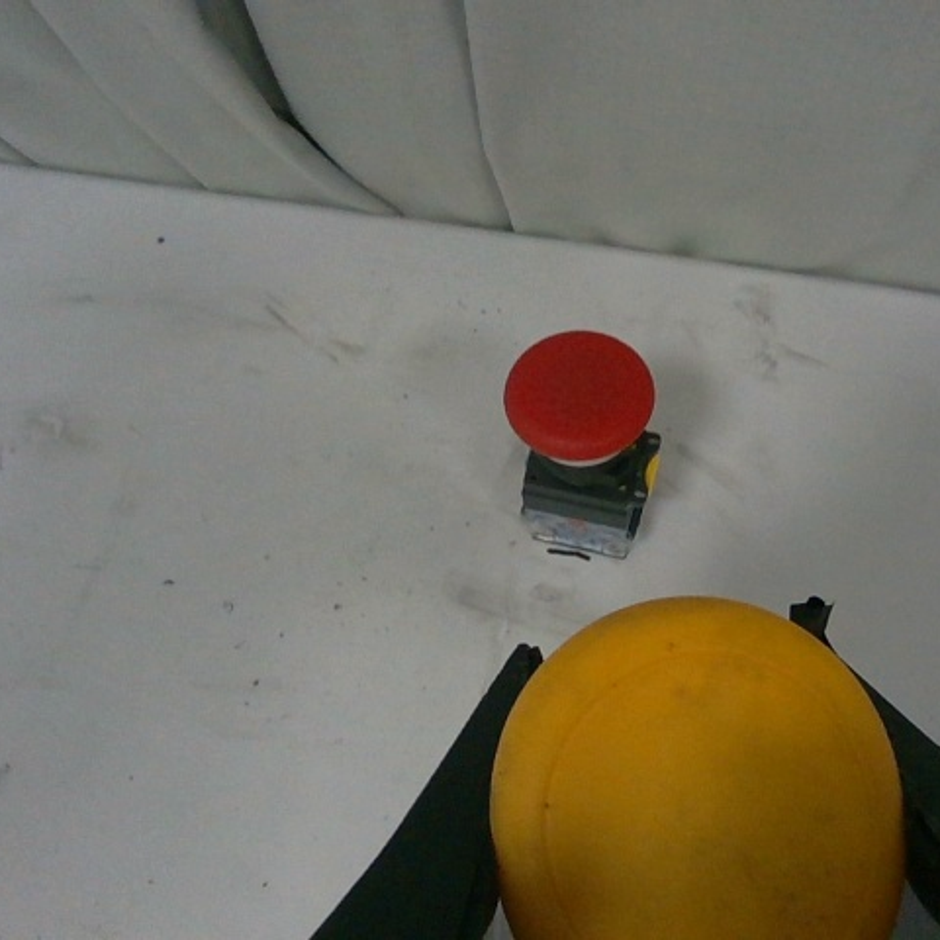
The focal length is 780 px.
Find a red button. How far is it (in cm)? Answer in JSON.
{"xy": [578, 396], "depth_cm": 19.8}
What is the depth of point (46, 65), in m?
0.28
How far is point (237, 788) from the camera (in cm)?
23.0
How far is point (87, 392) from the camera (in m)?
0.30
